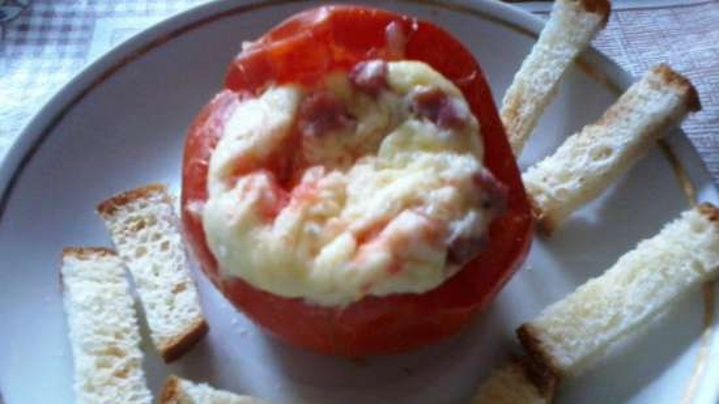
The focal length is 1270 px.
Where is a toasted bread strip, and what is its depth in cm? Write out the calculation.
Pixel: (157, 266)
Opposite edges: (132, 190), (184, 351)
Apparent size = √((184 − 132)² + (351 − 190)²) = 169 px
Real size ≈ 4.1 cm
Distance from the camera = focal length × real size / apparent size = 1270 × 4.1 / 169 = 30.8 cm
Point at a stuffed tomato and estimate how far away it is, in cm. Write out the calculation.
Pixel: (354, 185)
Opposite edges: (268, 33), (443, 336)
Apparent size = √((443 − 268)² + (336 − 33)²) = 350 px
Real size ≈ 7.8 cm
Distance from the camera = focal length × real size / apparent size = 1270 × 7.8 / 350 = 28.3 cm
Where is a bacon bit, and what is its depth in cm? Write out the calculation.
Pixel: (438, 107)
Opposite edges: (415, 96), (464, 122)
Apparent size = √((464 − 415)² + (122 − 96)²) = 55 px
Real size ≈ 1.3 cm
Distance from the camera = focal length × real size / apparent size = 1270 × 1.3 / 55 = 30.0 cm
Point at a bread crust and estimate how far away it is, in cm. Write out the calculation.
Pixel: (128, 198)
Opposite edges: (97, 211), (164, 185)
Apparent size = √((164 − 97)² + (211 − 185)²) = 72 px
Real size ≈ 1.8 cm
Distance from the camera = focal length × real size / apparent size = 1270 × 1.8 / 72 = 31.8 cm
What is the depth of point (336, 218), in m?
0.27
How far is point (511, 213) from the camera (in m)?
0.29
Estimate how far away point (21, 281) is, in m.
0.31
